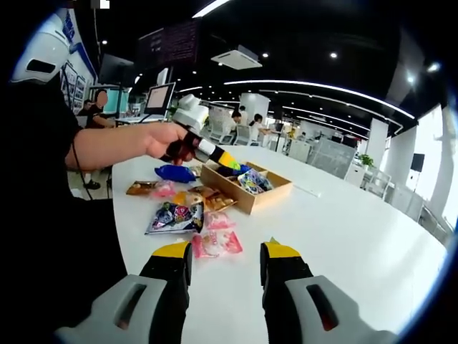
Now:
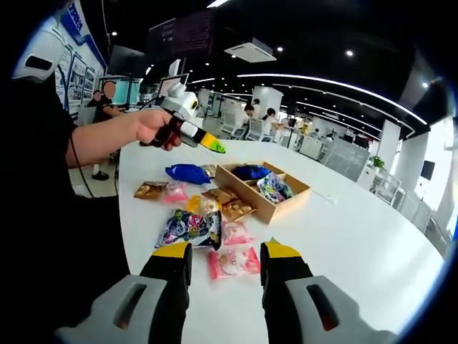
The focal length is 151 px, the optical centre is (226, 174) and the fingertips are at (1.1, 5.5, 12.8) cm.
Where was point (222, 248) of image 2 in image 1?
[204, 231]
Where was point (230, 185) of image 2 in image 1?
[214, 182]
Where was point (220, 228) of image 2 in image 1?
[203, 215]
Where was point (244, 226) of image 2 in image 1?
[226, 215]
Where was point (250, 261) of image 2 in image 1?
[230, 242]
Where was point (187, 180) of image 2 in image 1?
[174, 179]
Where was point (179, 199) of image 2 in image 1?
[167, 194]
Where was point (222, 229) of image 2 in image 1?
[205, 217]
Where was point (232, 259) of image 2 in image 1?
[213, 240]
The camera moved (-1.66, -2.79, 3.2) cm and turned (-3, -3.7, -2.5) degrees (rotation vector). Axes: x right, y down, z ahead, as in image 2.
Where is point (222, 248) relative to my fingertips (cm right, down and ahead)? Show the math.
Match in image 1: (204, 231)
Lens distortion: too large to triangulate
Depth ~ 19.3 cm
Right of the camera ~ -0.6 cm
Down from the camera ~ 10.3 cm
From the fingertips = (right, down, depth) - fingertips = (-0.6, 10.3, 19.3) - (1.1, 5.5, 12.8) = (-1.7, 4.8, 6.5) cm
Would the fingertips close on that exact spot? no
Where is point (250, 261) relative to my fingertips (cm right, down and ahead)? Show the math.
Match in image 1: (230, 242)
Lens distortion: too large to triangulate
Depth ~ 17.5 cm
Right of the camera ~ 3.2 cm
Down from the camera ~ 11.5 cm
From the fingertips = (right, down, depth) - fingertips = (3.2, 11.5, 17.5) - (1.1, 5.5, 12.8) = (2.1, 6.0, 4.7) cm
Would the fingertips close on that exact spot? no
